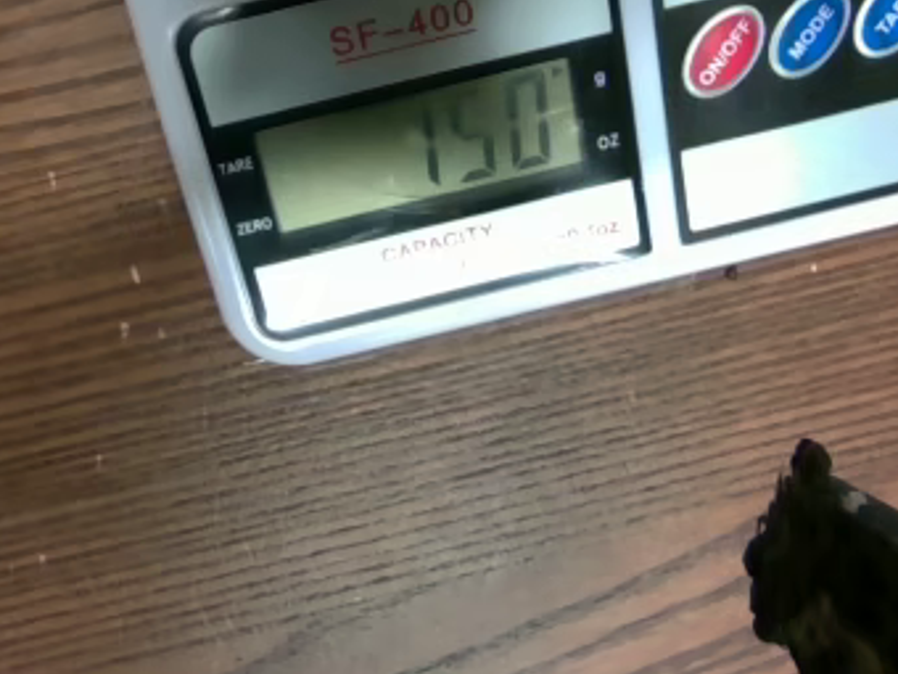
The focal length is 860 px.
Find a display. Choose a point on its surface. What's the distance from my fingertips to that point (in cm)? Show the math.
Where the fingertips would meet: at (366, 514), depth ~ 9.5 cm
Display: at (474, 136), depth ~ 14.0 cm
Forward = object depth - fingertip depth = 14.0 - 9.5 = 4.5 cm
Right of the fingertips ~ 1.7 cm
Down from the fingertips ~ -4.6 cm
Distance = sqrt(forward**2 + right**2 + down**2) = sqrt(4.5**2 + 1.7**2 + (-4.6)**2) = 6.7 cm
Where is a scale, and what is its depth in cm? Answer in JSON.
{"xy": [574, 59], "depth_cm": 13.7}
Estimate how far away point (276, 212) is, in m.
0.141
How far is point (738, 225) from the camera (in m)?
0.148
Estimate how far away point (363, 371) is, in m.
0.166
